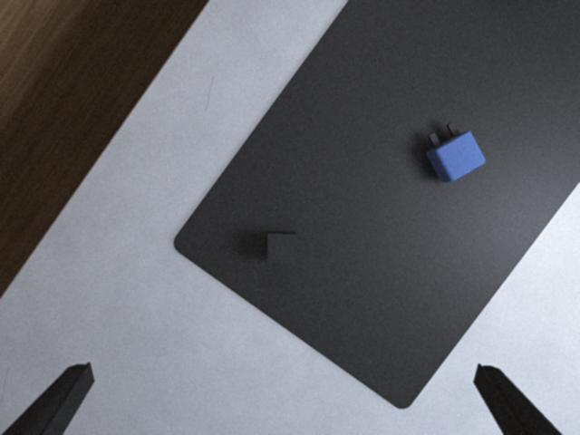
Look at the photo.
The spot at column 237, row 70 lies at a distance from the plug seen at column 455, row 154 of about 234 millimeters.
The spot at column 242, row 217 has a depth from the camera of 389 millimeters.
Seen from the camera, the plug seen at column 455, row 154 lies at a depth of 370 millimeters.
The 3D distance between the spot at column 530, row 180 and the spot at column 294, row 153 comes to 253 millimeters.
